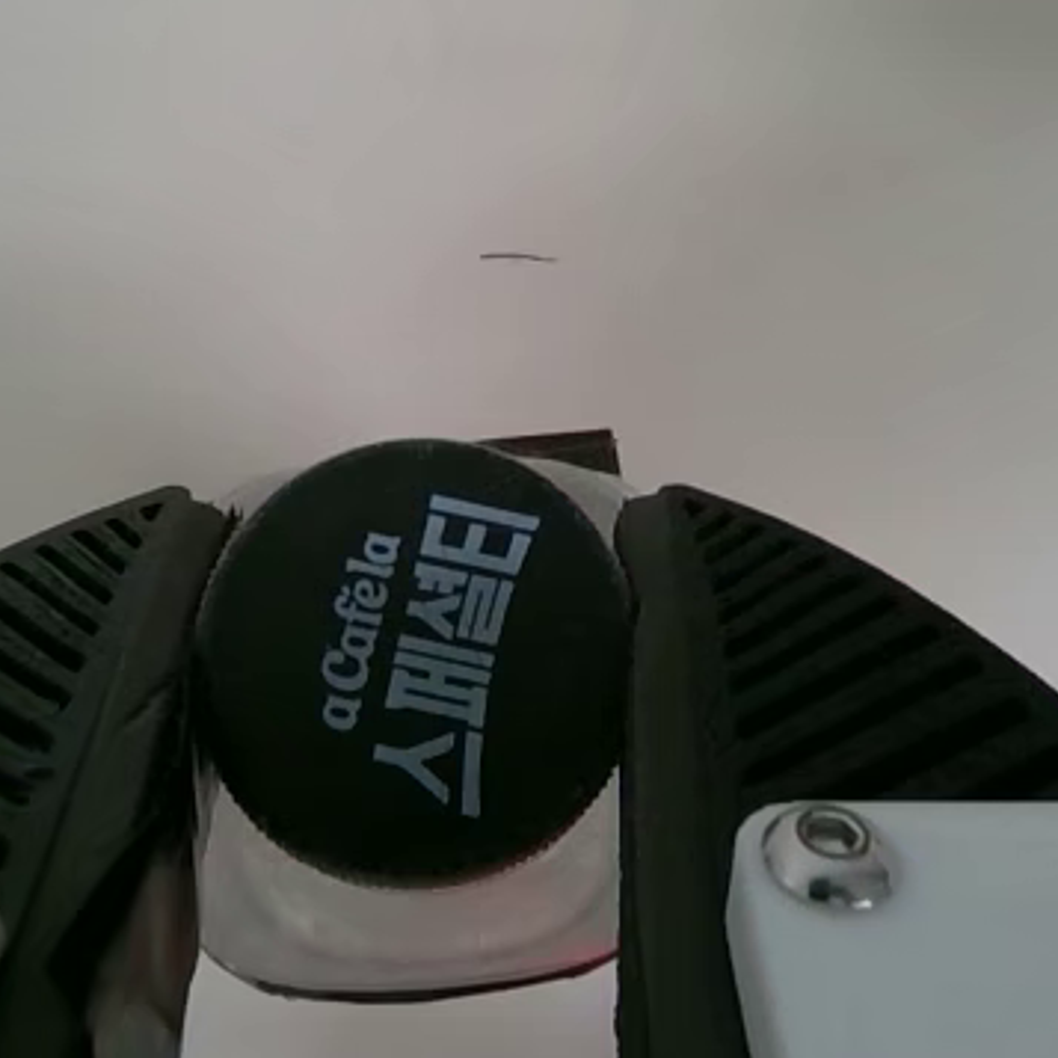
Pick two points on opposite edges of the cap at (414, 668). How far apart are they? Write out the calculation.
Physical size ≈ 3.8 cm
Endpoints: (414, 446), (414, 881)
Size in the image = 881 - 446 = 435 px
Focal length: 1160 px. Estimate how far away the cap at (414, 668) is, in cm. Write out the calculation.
Distance from the camera = focal length * physical size / size in the image = 1160 * 3.8 / 435 = 10.1 cm
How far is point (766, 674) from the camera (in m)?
0.093
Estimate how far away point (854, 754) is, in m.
0.083
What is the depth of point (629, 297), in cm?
35.9
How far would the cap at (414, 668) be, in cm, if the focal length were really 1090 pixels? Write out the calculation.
Distance from the camera = focal length * physical size / size in the image = 1090 * 3.8 / 435 = 9.5 cm
